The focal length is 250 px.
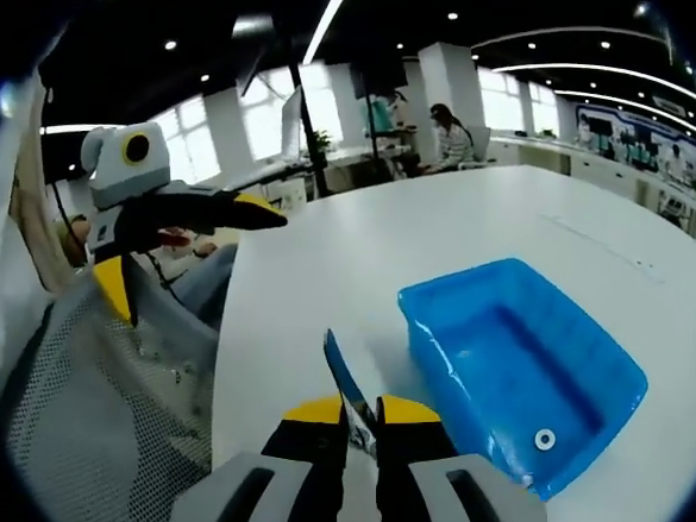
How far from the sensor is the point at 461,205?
48.7 centimetres

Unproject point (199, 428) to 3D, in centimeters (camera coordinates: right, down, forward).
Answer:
(-13.8, 14.9, 15.9)

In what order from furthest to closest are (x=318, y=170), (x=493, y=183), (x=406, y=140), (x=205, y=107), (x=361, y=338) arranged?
(x=205, y=107), (x=406, y=140), (x=318, y=170), (x=493, y=183), (x=361, y=338)

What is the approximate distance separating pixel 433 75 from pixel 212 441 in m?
4.65

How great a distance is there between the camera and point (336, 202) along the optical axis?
64.9 cm

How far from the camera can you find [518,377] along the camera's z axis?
5.59 inches

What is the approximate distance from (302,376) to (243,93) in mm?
1147

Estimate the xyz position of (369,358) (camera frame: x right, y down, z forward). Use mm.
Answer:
(17, 82, 198)

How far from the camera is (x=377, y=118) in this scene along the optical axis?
1.67 meters

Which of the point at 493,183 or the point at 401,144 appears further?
the point at 401,144

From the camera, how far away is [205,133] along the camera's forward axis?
10.948 ft

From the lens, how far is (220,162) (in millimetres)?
3625

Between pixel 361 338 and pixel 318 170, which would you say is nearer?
pixel 361 338

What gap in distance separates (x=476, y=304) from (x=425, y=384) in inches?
3.39

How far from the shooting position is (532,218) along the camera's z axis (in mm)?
381

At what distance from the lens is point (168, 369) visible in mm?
181

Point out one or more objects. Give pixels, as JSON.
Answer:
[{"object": "tweezers", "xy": [343, 381]}]

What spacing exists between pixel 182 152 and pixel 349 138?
295.3 cm
